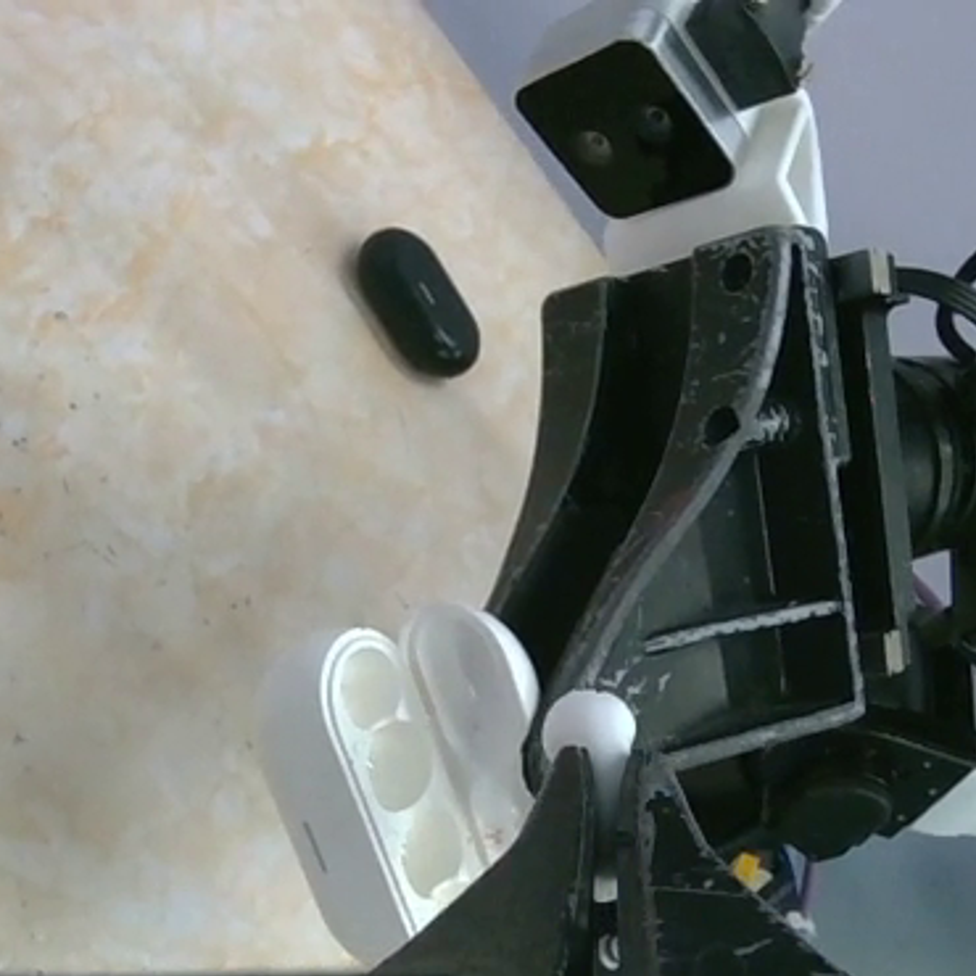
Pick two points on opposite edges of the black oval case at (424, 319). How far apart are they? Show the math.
Physical size: about 6.6 cm
Edges: (373, 233), (457, 373)
Size in the image = sqrt((457 - 373)^2 + (373 - 233)^2) = 163 px
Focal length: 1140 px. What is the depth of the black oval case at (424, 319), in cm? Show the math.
Distance = focal length * physical size / size in the image = 1140 * 6.6 / 163 = 46.2 cm
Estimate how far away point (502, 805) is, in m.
0.199
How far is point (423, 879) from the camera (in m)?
0.196
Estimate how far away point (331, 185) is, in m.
0.488
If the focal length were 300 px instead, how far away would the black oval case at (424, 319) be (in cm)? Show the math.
Distance = focal length * physical size / size in the image = 300 * 6.6 / 163 = 12.1 cm
